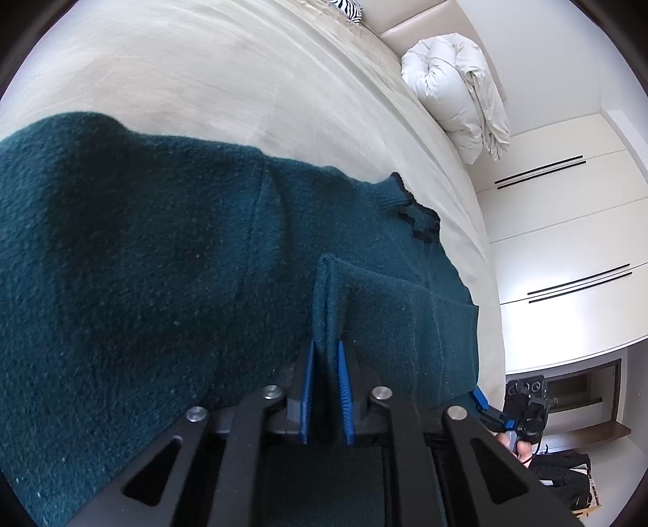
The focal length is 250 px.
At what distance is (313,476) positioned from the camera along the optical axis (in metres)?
0.099

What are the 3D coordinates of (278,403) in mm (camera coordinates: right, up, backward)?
(-15, -39, -72)

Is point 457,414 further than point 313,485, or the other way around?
point 313,485

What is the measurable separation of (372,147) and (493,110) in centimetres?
110.2

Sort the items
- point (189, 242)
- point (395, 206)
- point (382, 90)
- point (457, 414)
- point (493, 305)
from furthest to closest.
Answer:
point (493, 305)
point (382, 90)
point (395, 206)
point (189, 242)
point (457, 414)

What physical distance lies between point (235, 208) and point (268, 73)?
0.144 metres

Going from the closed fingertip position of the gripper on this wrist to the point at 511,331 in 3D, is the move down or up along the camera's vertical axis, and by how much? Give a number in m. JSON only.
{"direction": "down", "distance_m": 0.326}

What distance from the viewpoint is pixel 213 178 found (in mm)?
98

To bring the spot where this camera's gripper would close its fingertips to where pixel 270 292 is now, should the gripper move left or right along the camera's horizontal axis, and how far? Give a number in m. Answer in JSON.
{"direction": "left", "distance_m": 0.024}

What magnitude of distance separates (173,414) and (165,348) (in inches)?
0.95

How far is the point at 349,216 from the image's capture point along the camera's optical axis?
0.552 ft

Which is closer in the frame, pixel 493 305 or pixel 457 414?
pixel 457 414

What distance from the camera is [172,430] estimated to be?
54 millimetres

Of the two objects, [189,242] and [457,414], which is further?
[189,242]

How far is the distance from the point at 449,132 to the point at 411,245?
115.2 cm

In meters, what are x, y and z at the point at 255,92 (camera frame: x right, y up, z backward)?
(-0.048, 0.133, -0.134)

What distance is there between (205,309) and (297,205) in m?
0.078

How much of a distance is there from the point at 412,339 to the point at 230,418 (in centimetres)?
14.9

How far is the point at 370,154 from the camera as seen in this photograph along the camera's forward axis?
0.239m

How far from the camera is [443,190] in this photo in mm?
488

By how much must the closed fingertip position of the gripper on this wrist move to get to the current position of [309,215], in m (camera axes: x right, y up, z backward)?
(-0.008, 0.072, -0.009)

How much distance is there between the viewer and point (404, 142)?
37.1 cm

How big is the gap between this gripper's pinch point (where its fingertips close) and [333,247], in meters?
0.058

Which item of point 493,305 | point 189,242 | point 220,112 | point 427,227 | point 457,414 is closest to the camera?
point 457,414

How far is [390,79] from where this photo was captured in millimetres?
561

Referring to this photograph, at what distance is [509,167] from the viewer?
157.1 cm

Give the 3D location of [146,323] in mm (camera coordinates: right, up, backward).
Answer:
(-59, -14, -67)
